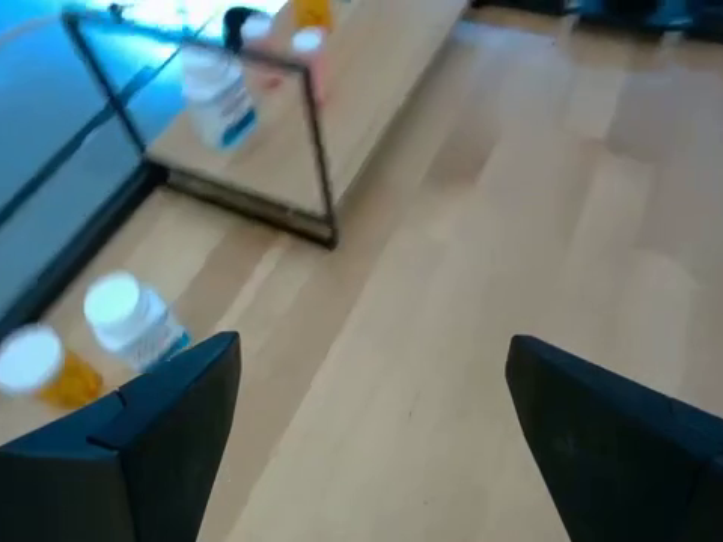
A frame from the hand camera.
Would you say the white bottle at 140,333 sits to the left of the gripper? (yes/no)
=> yes
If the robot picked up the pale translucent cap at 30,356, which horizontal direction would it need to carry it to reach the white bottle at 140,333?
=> right
